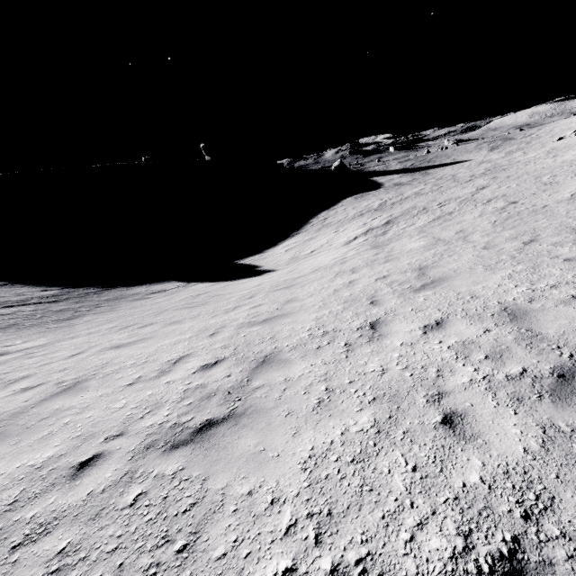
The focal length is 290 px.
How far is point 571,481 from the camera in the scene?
2.05 meters

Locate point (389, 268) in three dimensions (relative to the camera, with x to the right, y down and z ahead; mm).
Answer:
(3474, -664, 9883)

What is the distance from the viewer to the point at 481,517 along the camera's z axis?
1965 mm

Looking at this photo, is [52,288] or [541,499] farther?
[52,288]

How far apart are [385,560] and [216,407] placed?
277cm

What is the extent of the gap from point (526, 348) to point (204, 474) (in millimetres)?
4061

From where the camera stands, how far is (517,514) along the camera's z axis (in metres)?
1.94

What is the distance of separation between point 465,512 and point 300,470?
1.35 metres

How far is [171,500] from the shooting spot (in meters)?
2.71

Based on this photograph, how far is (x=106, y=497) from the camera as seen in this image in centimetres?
290

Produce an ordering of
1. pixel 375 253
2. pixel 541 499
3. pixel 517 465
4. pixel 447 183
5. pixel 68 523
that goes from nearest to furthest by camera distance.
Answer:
pixel 541 499 < pixel 517 465 < pixel 68 523 < pixel 375 253 < pixel 447 183

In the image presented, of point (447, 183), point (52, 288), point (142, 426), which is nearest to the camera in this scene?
point (142, 426)

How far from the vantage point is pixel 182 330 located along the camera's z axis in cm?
866

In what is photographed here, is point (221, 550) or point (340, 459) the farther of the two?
point (340, 459)

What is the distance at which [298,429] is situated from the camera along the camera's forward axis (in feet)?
10.8

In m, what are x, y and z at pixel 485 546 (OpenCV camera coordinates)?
(1.24, 1.63, 1.81)

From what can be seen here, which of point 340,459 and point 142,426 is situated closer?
point 340,459

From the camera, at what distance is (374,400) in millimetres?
3432

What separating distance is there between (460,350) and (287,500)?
2.96 metres

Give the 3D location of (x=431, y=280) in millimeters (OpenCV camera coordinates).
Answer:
(3637, -194, 7297)

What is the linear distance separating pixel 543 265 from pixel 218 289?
13491mm

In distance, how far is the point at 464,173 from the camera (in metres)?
36.1

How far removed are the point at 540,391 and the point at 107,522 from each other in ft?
14.2
